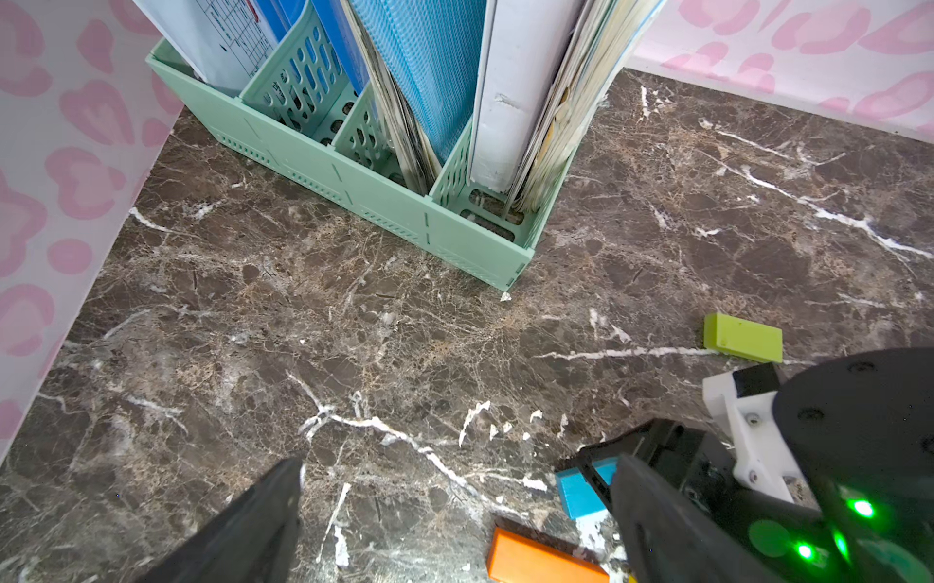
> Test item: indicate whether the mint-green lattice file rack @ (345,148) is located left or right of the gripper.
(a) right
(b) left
b
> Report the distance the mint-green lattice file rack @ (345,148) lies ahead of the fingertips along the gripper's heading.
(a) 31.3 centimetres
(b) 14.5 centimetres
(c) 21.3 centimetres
c
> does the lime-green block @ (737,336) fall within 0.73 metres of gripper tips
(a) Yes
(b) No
a
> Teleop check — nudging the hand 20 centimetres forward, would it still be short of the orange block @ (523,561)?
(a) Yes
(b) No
b
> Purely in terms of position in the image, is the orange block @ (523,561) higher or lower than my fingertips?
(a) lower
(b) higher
a
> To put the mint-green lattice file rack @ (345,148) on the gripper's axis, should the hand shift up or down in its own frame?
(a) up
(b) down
a
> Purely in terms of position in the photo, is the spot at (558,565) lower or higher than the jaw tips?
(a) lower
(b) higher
a
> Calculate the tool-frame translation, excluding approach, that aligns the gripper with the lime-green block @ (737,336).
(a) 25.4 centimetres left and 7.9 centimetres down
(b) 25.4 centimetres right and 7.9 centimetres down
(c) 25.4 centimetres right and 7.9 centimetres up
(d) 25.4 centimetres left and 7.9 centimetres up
b
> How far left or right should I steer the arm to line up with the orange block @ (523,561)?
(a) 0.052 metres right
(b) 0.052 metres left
a
